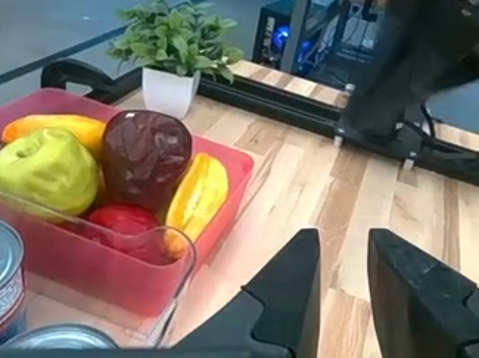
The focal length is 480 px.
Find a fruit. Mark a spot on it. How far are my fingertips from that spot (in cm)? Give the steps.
Where the fingertips would meet: pixel (349, 249), depth: about 11.0 cm
Fruit: pixel (44, 170), depth: about 35.2 cm
Forward = object depth - fingertip depth = 35.2 - 11.0 = 24.2 cm
Right of the fingertips: about -20.3 cm
Down from the fingertips: about -1.6 cm
Distance = sqrt(forward^2 + right^2 + down^2) = sqrt(24.2^2 + (-20.3)^2 + (-1.6)^2) = 31.6 cm
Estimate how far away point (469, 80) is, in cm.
23.2
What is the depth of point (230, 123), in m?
0.686
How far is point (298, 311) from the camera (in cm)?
6.7
